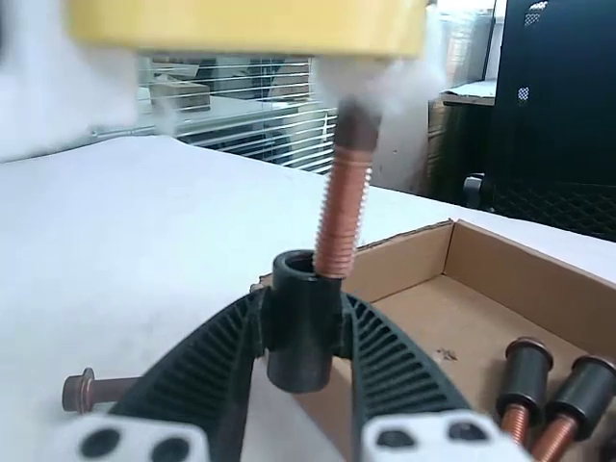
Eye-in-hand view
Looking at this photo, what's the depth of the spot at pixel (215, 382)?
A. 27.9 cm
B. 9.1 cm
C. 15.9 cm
B.

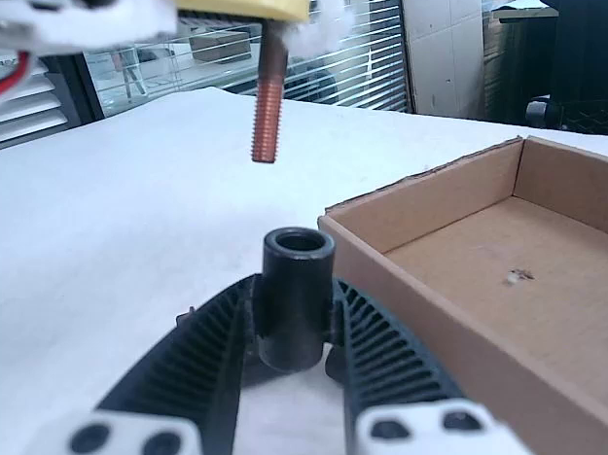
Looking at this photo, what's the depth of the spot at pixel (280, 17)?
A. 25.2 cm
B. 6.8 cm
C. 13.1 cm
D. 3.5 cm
C.

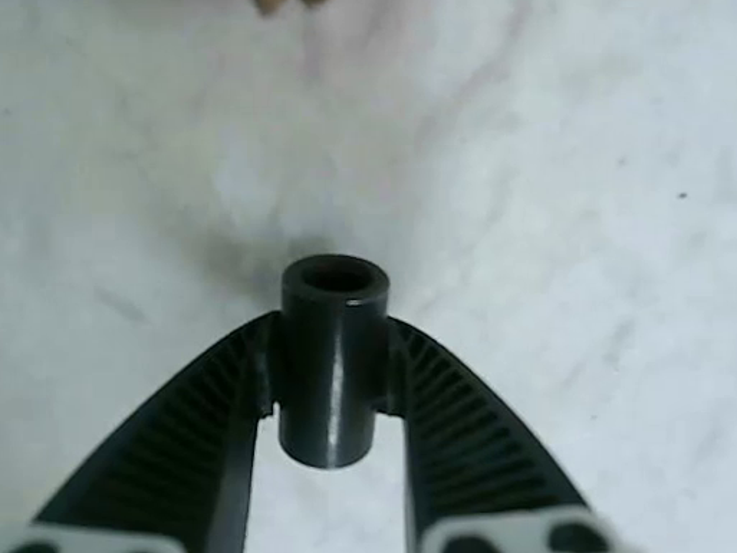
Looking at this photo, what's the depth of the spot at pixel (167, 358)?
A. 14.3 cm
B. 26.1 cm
A.

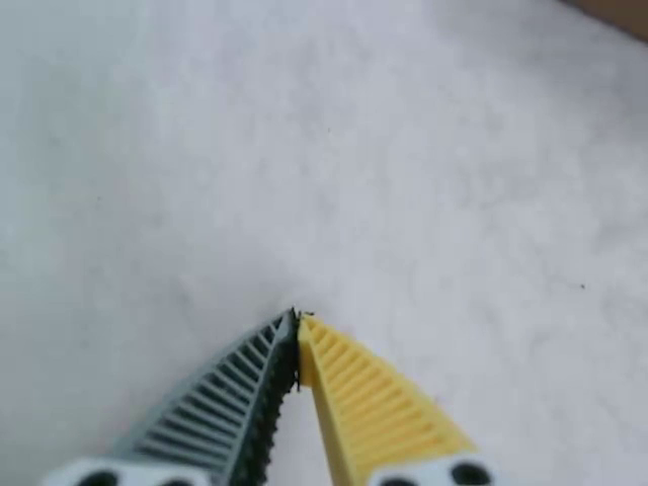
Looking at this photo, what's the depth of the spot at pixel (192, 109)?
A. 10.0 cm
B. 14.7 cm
B.

